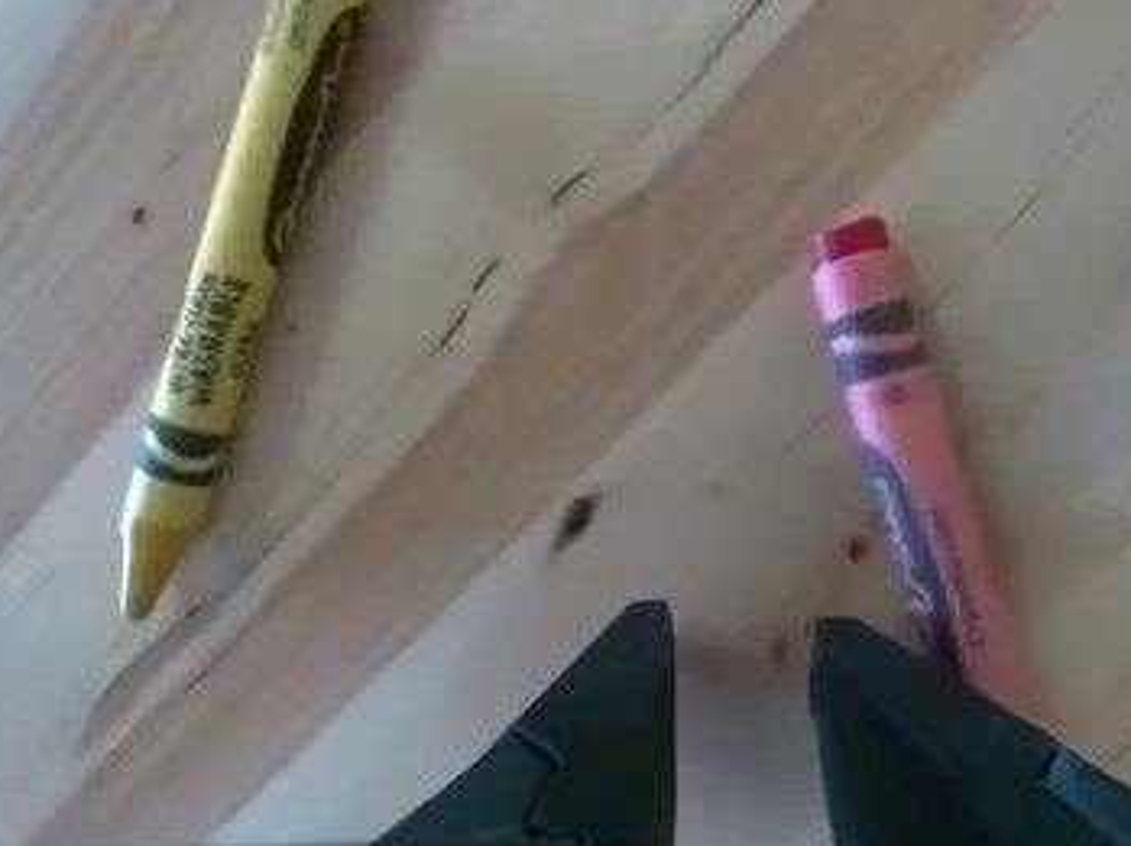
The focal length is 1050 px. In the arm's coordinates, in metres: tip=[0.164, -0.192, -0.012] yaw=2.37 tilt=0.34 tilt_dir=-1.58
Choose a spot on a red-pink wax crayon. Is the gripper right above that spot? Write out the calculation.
Red-pink wax crayon: at (915, 468)
Where the gripper would land: (772, 650)
Error right in the picture ~ 0.014 m
Error up in the picture ~ 0.020 m
Picture right, in the arm's axes = (cos(yaw), sin(yaw)) = (cos(2.37), sin(2.37)) = (-0.717, 0.697)
Picture up, in the arm's axes = (-sin(yaw), cos(yaw)) = (-0.697, -0.717)
Move = error right * picture right + error up * picture up = 0.014 * (-0.717, 0.697) + 0.020 * (-0.697, -0.717) = (-0.024, -0.005) m
New position = tip + move = (0.164, -0.192) + (-0.024, -0.005) = (0.140, -0.197) m
Distance to move = sqrt((-0.024)**2 + (-0.005)**2) = 0.025 m
Lined up (within 0.02 m)? 0.025 >= 0.02, so no
